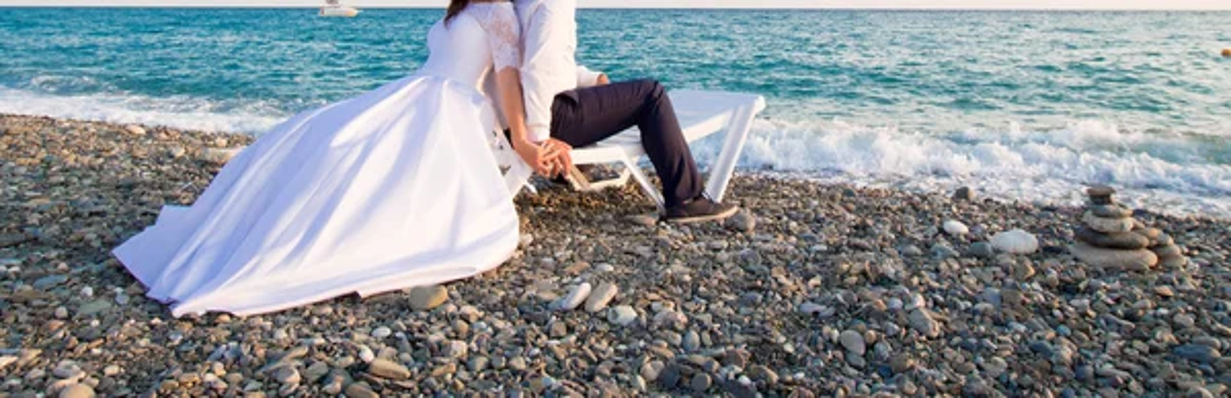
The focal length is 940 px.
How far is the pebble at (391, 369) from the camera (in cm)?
313.1
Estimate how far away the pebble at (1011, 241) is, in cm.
486.3
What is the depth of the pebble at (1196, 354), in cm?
341.4
